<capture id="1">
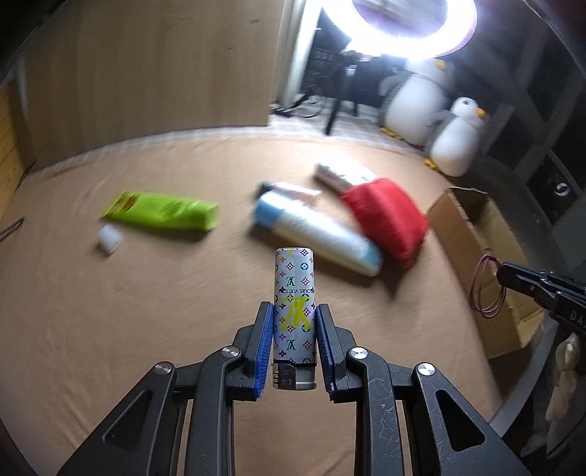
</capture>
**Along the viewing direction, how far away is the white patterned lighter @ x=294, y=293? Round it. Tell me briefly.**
Depth: 12 cm.

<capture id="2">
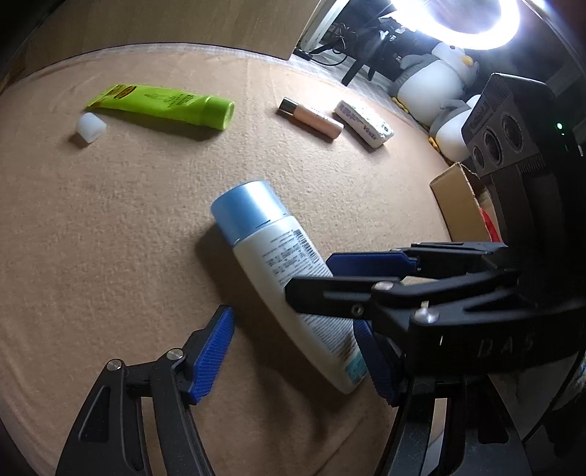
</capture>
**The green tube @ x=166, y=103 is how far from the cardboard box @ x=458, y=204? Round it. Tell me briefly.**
Best guess: 37 cm.

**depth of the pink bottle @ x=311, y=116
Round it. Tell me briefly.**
It's about 20 cm away.

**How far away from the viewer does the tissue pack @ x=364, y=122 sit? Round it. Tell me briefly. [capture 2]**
Maybe 24 cm.

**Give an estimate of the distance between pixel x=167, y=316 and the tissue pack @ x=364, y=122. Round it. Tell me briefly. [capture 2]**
Roughly 28 cm in a straight line.

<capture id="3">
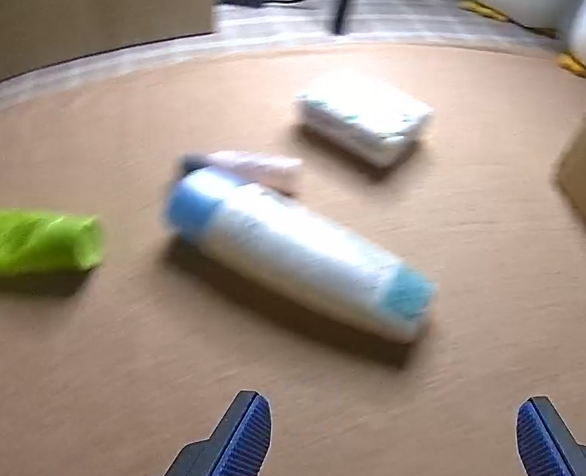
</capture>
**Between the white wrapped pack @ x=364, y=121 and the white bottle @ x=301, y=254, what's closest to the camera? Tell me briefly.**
The white bottle, by the look of it.

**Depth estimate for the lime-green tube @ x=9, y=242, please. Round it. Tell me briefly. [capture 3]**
24 cm.

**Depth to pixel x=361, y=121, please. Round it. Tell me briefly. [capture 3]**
The camera is 28 cm from pixel x=361, y=121.

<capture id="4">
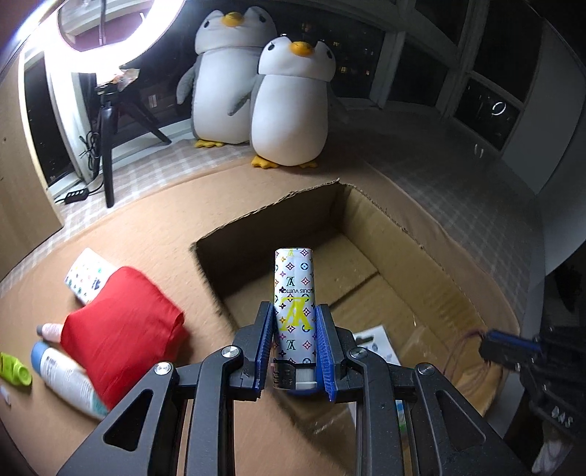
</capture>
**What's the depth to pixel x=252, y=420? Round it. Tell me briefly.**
Estimated at 14 cm.

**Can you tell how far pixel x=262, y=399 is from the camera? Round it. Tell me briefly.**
It's about 16 cm away.

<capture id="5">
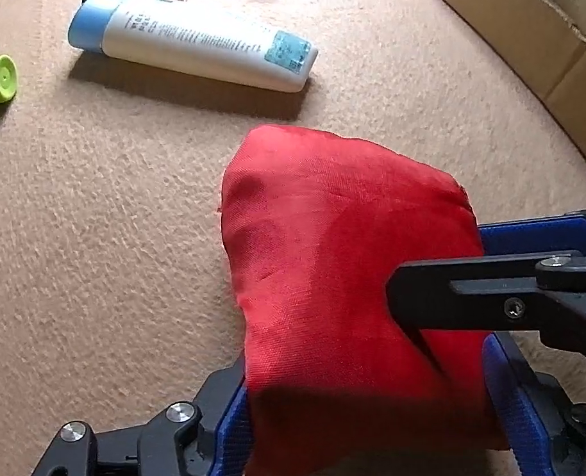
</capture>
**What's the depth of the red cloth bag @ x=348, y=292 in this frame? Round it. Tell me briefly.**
That's 10 cm.

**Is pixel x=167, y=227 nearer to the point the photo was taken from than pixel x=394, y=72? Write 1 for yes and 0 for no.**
1

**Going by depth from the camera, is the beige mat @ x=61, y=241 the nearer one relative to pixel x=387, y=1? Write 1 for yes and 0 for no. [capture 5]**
1

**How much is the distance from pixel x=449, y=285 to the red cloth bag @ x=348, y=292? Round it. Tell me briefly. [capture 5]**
Roughly 3 cm.

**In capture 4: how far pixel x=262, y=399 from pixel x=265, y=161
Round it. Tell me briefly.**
Around 31 cm, point to point.

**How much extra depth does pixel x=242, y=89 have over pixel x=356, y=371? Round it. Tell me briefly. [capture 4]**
Around 19 cm, I think.

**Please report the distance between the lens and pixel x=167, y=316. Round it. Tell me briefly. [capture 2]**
I'd estimate 11 cm.

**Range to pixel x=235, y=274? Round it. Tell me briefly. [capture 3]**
It's roughly 24 cm from the lens.

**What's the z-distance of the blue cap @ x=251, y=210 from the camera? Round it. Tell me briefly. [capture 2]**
Maybe 11 cm.

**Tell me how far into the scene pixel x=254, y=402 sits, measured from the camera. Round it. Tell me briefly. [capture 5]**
The depth is 9 cm.

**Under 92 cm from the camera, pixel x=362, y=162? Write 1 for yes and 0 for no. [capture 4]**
1

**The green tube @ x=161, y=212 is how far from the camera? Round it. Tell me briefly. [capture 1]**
Maybe 21 cm.

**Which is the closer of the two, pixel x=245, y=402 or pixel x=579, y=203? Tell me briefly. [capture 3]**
Pixel x=245, y=402 is the nearer one.

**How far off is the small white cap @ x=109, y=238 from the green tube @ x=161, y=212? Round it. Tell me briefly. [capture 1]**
Estimated: 7 cm.

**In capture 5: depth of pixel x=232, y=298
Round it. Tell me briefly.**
15 cm or so.

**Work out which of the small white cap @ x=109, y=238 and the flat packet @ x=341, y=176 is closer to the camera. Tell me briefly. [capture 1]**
Going with the small white cap.

